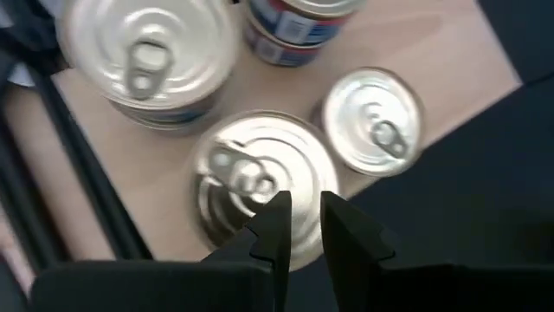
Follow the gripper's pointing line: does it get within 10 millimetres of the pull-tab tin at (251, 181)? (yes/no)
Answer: no
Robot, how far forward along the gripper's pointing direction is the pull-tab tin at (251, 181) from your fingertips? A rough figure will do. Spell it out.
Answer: forty-two millimetres
